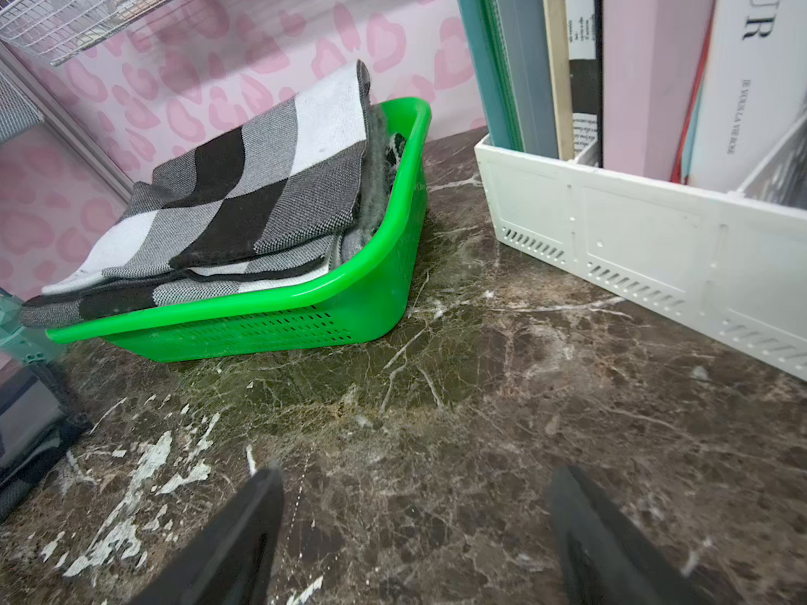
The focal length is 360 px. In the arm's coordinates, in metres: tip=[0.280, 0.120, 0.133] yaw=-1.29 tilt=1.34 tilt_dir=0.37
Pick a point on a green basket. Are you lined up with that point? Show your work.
Green basket: at (341, 309)
Where the gripper would land if it went straight down: (509, 599)
Offset right in the picture ≈ -0.077 m
Offset up in the picture ≈ 0.145 m
Picture right, in the arm's axes = (cos(yaw), sin(yaw)) = (cos(-1.29), sin(-1.29)) = (0.277, -0.961)
Picture up, in the arm's axes = (-sin(yaw), cos(yaw)) = (0.961, 0.277)
Move = offset right * picture right + offset up * picture up = -0.077 * (0.277, -0.961) + 0.145 * (0.961, 0.277) = (0.118, 0.114) m
New position = tip + move = (0.280, 0.120) + (0.118, 0.114) = (0.398, 0.234) m
Distance to move = sqrt(0.118^2 + 0.114^2) = 0.164 m
Lined up (within 0.02 m)? 0.164 >= 0.02, so no
